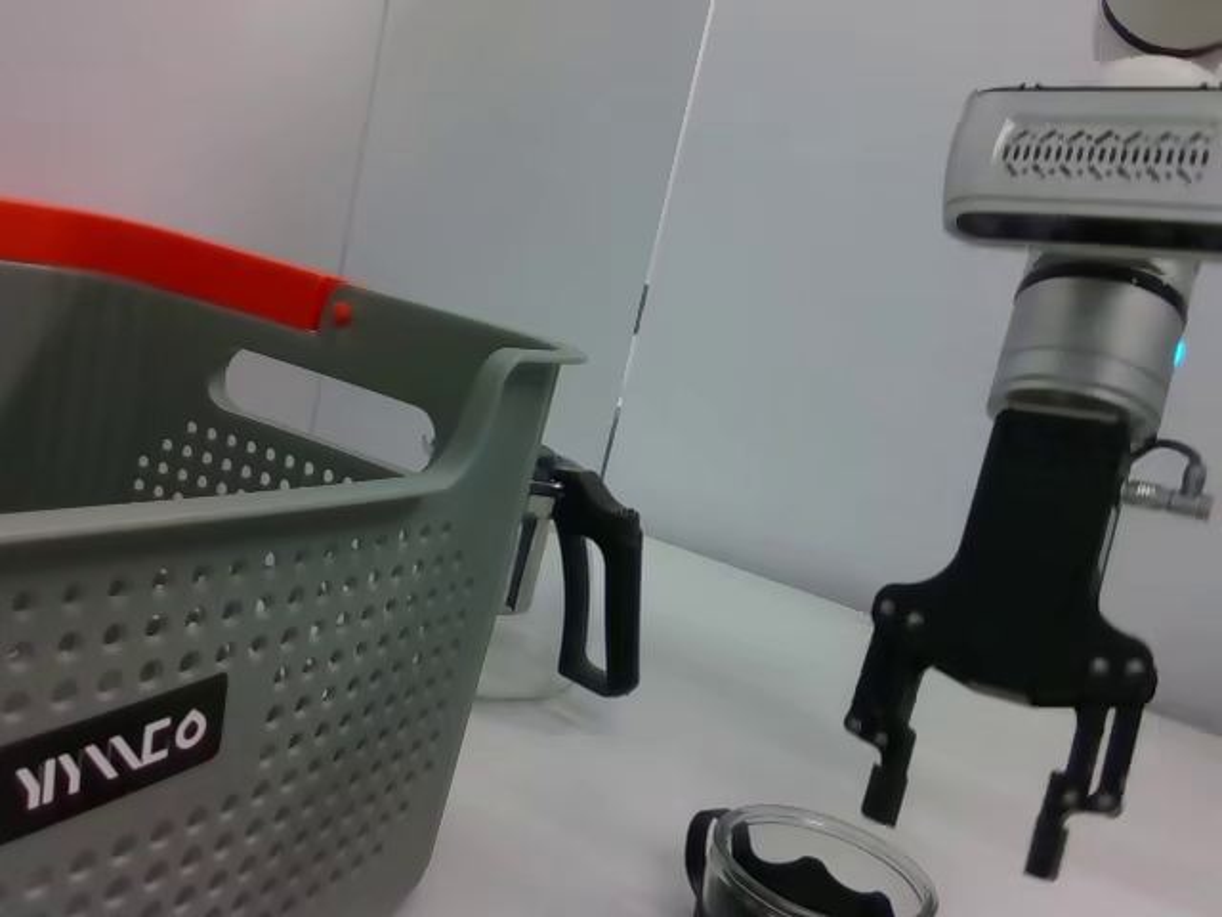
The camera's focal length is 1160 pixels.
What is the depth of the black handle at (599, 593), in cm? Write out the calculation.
Physical size ≈ 10.9 cm
Endpoints: (595, 473), (604, 696)
Size in pixels = √((604 − 595)² + (696 − 473)²) = 223 px
Depth = focal length × physical size / size in pixels = 1160 × 10.9 / 223 = 56.7 cm
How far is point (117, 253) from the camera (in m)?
0.482
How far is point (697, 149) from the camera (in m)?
0.935
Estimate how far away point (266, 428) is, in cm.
46.6
